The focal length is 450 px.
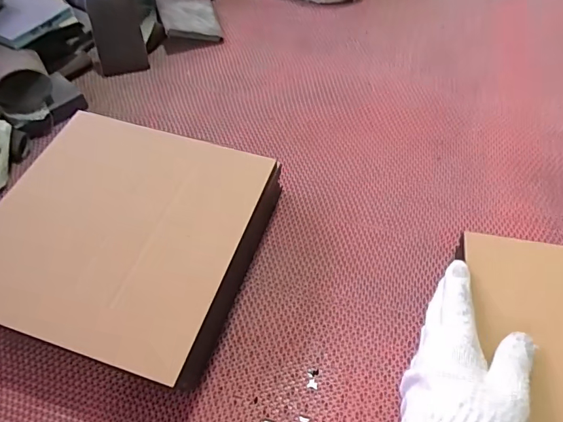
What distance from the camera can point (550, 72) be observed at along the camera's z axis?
653mm

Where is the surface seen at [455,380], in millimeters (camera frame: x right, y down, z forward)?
(117, 114, 303)

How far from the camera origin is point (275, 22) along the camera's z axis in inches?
28.44

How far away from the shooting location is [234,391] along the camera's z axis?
41.3cm

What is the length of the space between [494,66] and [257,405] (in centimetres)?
56.9

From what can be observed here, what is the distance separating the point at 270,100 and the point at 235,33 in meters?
0.15

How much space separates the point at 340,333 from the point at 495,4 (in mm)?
626

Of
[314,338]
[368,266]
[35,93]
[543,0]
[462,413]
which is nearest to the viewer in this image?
[462,413]

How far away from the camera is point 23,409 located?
415mm

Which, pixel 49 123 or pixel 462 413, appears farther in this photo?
pixel 49 123

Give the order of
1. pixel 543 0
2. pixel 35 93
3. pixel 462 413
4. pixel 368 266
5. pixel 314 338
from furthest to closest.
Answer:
1. pixel 543 0
2. pixel 35 93
3. pixel 368 266
4. pixel 314 338
5. pixel 462 413

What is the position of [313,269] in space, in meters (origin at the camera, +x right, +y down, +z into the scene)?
(0.034, 0.063, 0.488)

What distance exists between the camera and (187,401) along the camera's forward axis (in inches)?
15.95

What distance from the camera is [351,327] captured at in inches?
17.63

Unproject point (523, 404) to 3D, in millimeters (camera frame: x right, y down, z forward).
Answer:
(158, 126, 294)

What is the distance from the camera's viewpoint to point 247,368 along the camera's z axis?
426mm

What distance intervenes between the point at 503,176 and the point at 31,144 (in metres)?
0.59

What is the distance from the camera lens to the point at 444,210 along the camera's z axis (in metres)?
0.53

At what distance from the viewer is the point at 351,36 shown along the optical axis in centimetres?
70.8

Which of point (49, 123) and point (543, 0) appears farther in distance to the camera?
point (543, 0)

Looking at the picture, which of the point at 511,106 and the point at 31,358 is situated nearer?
the point at 31,358

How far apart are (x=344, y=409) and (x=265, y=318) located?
112 millimetres

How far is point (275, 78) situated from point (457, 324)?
0.45m
